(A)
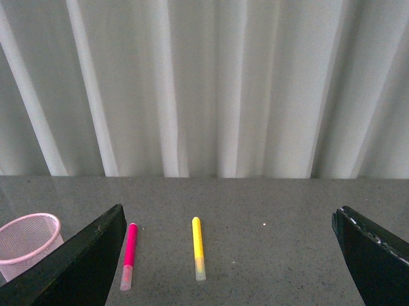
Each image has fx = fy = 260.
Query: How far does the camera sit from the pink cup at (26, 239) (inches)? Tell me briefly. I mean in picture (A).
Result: Somewhere near 15.1 in.
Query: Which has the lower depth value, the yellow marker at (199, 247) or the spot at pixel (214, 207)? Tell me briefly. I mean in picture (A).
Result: The yellow marker at (199, 247) sits closer.
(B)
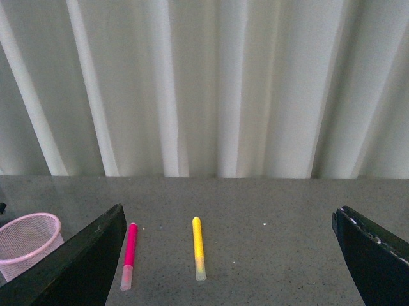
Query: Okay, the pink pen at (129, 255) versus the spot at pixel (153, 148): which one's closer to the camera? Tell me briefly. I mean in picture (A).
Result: The pink pen at (129, 255) sits closer.
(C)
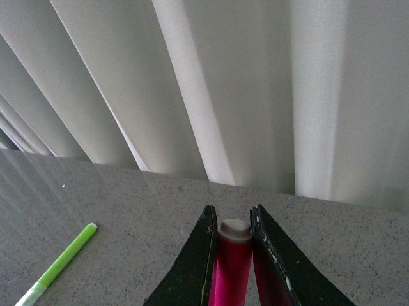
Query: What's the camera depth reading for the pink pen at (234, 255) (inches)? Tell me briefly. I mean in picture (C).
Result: About 3.5 in from the camera.
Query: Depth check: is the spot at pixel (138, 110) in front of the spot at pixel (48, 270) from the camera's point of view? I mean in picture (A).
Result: No
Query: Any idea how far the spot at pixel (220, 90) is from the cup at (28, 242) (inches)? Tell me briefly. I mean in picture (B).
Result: Approximately 17.7 in.
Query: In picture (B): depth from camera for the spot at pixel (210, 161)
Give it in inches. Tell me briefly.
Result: 26.7 in, roughly.
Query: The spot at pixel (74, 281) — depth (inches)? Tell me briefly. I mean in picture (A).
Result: It's about 2.7 in away.
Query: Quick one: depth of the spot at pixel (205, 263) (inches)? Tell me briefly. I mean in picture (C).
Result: About 2.7 in from the camera.
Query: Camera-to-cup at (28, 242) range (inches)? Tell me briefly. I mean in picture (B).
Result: Maybe 15.2 in.
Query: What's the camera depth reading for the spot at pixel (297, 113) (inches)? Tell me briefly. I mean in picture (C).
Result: Depth: 11.3 in.
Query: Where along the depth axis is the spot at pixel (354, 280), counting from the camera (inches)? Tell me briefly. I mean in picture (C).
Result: About 10.0 in.
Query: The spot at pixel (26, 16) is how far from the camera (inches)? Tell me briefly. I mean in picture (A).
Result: Looks like 18.9 in.
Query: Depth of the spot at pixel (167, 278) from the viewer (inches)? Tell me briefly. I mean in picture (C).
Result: 2.4 in.
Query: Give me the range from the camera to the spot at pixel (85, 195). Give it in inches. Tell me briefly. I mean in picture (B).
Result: It's about 23.1 in away.
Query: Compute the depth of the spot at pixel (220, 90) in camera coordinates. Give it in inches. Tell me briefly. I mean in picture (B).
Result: Somewhere near 22.2 in.
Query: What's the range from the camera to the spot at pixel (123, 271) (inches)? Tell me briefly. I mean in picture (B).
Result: Close to 16.0 in.
